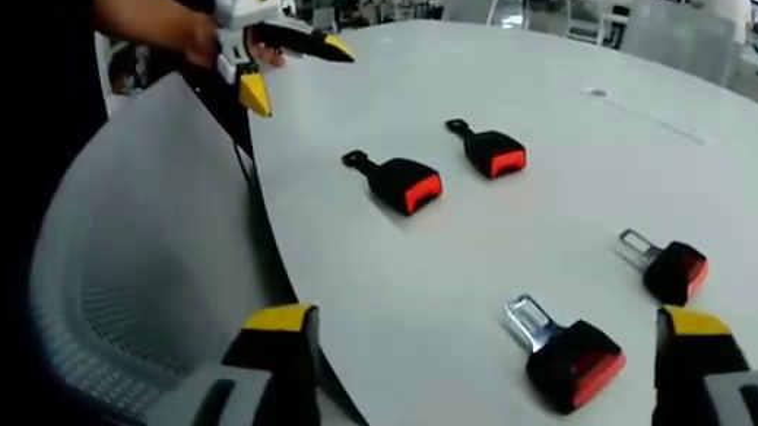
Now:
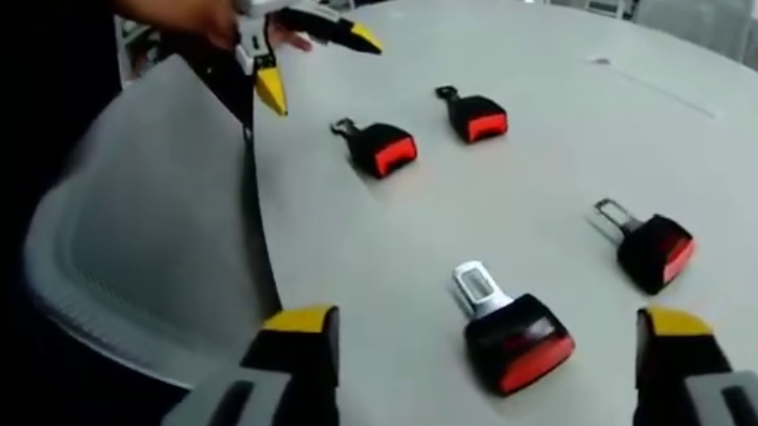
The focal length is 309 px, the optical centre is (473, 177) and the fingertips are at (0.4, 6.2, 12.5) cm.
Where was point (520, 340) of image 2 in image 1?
[581, 363]
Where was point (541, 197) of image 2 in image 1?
[567, 230]
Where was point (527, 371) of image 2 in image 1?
[589, 389]
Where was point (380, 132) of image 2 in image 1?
[401, 167]
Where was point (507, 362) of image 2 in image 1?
[575, 382]
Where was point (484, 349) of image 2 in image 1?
[551, 374]
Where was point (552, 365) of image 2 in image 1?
[608, 381]
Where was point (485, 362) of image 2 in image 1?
[550, 386]
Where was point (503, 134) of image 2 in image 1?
[521, 170]
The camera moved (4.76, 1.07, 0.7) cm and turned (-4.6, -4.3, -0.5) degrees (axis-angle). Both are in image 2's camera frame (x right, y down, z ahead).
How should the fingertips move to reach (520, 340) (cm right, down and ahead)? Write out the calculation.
In image 1: (581, 363)
Lens distortion: too large to triangulate
Depth by eye ≈ 13.9 cm
Right of the camera ≈ 2.4 cm
Down from the camera ≈ 8.2 cm
Offset = (right, down, depth) - fingertips = (2.4, 8.2, 13.9) - (0.4, 6.2, 12.5) = (2.0, 2.0, 1.4) cm
Would closing now pinch that exact spot? no
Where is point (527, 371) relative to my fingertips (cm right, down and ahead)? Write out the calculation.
In image 1: (589, 389)
Lens distortion: too large to triangulate
Depth by eye ≈ 13.1 cm
Right of the camera ≈ 2.7 cm
Down from the camera ≈ 9.7 cm
Offset = (right, down, depth) - fingertips = (2.7, 9.7, 13.1) - (0.4, 6.2, 12.5) = (2.3, 3.5, 0.6) cm
Would closing now pinch that exact spot? no
